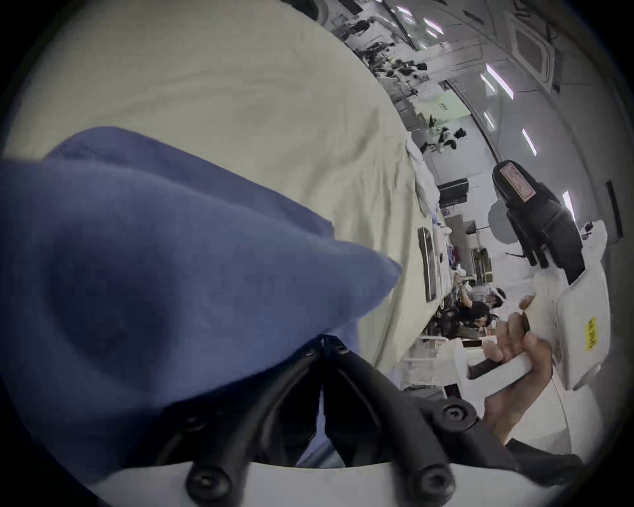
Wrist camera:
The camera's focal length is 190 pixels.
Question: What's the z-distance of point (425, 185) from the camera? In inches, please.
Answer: 16.5

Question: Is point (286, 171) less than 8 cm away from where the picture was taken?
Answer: nope

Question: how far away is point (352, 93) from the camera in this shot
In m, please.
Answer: 0.250

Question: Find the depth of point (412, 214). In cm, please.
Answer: 32.2

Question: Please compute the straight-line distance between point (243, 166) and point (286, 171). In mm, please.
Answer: 35

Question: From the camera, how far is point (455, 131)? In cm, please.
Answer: 282.3

